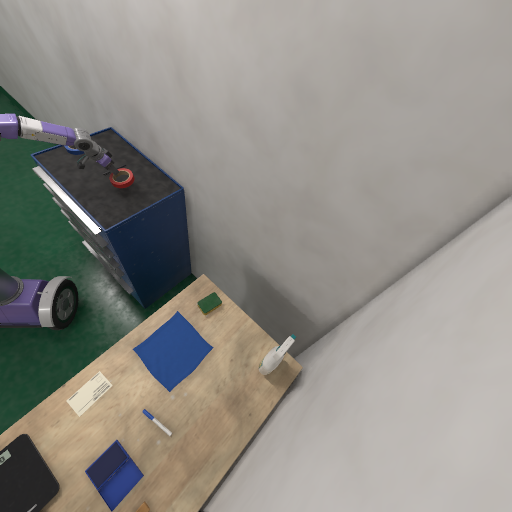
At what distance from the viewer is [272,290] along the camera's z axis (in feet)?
4.702

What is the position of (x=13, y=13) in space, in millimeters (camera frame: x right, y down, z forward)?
(-1502, -1502, 1613)

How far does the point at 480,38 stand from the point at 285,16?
403 millimetres

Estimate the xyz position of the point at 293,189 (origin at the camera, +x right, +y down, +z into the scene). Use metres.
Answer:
(0.130, -0.230, 0.902)

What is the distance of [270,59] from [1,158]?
3196 millimetres

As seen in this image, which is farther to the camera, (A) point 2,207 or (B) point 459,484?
(A) point 2,207

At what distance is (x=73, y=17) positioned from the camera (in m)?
1.198

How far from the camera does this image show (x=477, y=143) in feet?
1.675

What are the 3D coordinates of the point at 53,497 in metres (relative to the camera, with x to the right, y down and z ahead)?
(-0.599, 0.714, 0.771)

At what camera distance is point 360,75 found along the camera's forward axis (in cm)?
57.6

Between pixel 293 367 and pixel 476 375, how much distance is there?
3.009 feet

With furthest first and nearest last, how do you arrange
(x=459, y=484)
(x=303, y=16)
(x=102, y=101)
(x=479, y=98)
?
(x=102, y=101)
(x=303, y=16)
(x=479, y=98)
(x=459, y=484)

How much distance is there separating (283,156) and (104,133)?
131.2cm

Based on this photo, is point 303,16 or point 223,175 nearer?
point 303,16

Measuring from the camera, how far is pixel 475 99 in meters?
0.477

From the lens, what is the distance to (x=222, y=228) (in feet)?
4.617

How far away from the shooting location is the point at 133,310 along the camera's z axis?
198.3cm

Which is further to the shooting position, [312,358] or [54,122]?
[54,122]

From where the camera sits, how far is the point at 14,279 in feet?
5.117

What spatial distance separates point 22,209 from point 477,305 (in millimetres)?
3096

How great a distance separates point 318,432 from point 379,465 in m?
0.233

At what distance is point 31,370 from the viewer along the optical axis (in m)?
1.675

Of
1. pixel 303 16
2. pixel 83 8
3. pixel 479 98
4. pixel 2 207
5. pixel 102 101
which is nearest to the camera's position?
pixel 479 98
